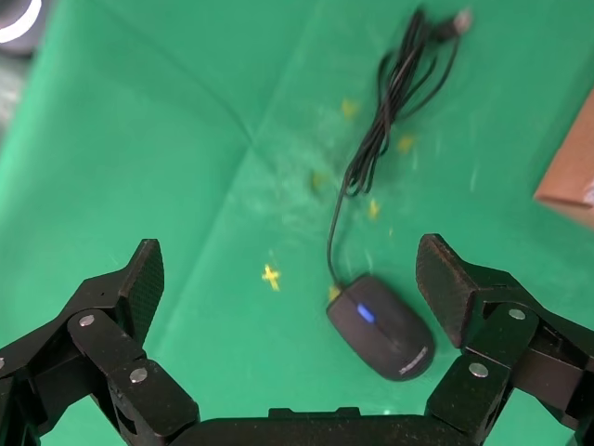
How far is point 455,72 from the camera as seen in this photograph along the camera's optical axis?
0.33 m

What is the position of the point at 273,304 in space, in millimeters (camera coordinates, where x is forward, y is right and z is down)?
(346, -21, 70)

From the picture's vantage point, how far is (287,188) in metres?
0.33

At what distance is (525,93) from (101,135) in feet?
1.12

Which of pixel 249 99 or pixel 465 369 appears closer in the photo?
pixel 465 369

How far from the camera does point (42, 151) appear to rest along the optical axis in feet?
0.95

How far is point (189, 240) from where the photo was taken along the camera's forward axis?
1.070 feet

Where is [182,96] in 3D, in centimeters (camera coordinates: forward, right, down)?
(30.2, -8.7, -9.6)

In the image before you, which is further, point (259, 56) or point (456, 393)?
point (259, 56)

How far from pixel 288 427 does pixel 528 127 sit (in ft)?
1.20

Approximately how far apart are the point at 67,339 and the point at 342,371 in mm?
307

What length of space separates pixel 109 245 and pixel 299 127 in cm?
17.9

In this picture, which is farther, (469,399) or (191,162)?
(191,162)

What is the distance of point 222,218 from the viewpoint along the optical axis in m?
0.33

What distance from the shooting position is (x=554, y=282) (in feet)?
1.27

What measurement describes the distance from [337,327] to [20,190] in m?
0.28

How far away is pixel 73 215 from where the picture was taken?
304 mm

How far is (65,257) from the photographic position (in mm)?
310

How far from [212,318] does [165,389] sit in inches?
10.71

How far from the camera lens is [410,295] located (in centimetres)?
35.9

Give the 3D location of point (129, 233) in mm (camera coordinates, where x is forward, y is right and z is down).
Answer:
(316, -135, 9)
